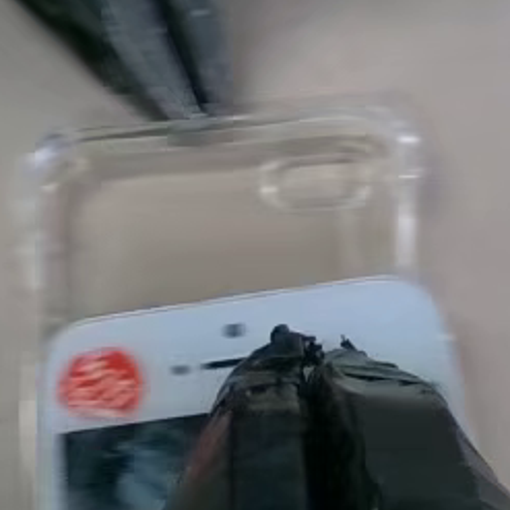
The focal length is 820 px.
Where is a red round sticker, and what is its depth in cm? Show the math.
Location: (102, 378)
Edges: (58, 381), (143, 381)
Apparent size = 143 - 58 = 85 px
True size ≈ 1.1 cm
Distance = focal length * true size / apparent size = 820 * 1.1 / 85 = 10.6 cm
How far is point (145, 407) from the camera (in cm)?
10.4
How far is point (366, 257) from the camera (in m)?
0.11
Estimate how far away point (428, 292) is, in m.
0.11
